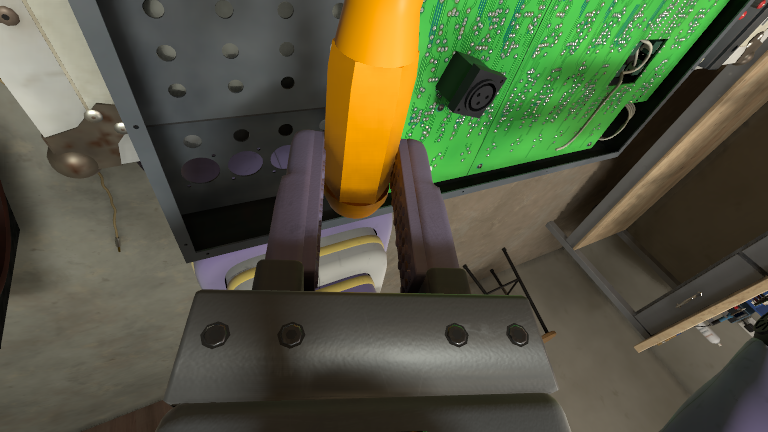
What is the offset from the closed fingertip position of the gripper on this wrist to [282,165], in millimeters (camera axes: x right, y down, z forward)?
(-127, -45, 346)

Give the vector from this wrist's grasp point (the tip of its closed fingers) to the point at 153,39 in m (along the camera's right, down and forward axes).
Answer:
(-0.098, -0.059, 0.035)

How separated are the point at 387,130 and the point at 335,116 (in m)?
0.016

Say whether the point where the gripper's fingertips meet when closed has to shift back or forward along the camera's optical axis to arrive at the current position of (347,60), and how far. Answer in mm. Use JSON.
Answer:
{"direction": "back", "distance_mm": 40}

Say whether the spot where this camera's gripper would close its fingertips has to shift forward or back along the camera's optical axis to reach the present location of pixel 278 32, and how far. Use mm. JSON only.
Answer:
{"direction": "forward", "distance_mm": 57}

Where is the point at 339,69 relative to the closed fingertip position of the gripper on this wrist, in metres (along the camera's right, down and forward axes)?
(-0.003, -0.015, -0.036)

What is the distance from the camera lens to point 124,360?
141.3 cm

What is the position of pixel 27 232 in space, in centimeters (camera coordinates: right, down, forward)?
(-83.5, 3.9, 82.5)

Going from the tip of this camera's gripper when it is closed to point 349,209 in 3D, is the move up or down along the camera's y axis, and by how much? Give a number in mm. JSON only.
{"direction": "down", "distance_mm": 21}

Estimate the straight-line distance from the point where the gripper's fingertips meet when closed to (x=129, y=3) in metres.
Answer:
0.122

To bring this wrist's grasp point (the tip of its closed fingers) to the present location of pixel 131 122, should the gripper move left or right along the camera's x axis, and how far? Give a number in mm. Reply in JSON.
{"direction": "left", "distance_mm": 101}

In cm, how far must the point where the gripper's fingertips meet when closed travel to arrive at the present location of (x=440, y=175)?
19.5

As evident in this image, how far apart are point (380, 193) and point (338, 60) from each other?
4.9 cm

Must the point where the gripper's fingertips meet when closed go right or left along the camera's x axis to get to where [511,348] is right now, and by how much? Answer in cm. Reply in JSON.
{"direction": "right", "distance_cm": 3.4}

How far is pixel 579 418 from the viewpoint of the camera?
85.35 inches

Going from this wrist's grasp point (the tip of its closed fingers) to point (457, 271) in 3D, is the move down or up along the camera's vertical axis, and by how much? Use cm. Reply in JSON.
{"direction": "down", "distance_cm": 3.7}

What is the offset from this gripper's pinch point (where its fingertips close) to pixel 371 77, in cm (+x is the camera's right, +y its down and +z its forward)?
(0.6, -1.2, -3.9)

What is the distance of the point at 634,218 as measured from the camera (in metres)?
2.292

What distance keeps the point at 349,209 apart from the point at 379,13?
6.5 centimetres

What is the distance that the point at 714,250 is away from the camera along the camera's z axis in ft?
6.689
